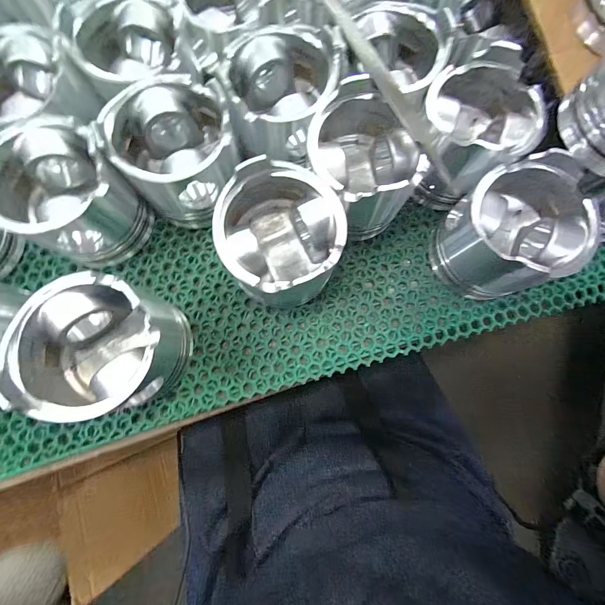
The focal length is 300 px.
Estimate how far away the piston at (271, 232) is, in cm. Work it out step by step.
Endpoints: (279, 160), (279, 308)
Real size ≈ 12.0 cm
Size in the image = 308 − 160 = 148 px
Distance = focal length × real size / size in the image = 300 × 12.0 / 148 = 24.3 cm
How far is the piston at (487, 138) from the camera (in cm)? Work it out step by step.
Endpoints: (449, 68), (449, 209)
Real size ≈ 12.5 cm
Size in the image = 209 − 68 = 141 px
Distance = focal length × real size / size in the image = 300 × 12.5 / 141 = 26.6 cm
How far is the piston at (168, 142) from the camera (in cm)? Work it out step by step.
Endpoints: (102, 110), (210, 223)
Real size ≈ 13.2 cm
Size in the image = √((210 − 102)² + (223 − 110)²) = 156 px
Distance = focal length × real size / size in the image = 300 × 13.2 / 156 = 25.4 cm
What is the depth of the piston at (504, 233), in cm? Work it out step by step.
Endpoints: (429, 260), (596, 203)
Real size ≈ 14.7 cm
Size in the image = √((596 − 429)² + (260 − 203)²) = 176 px
Distance = focal length × real size / size in the image = 300 × 14.7 / 176 = 25.1 cm
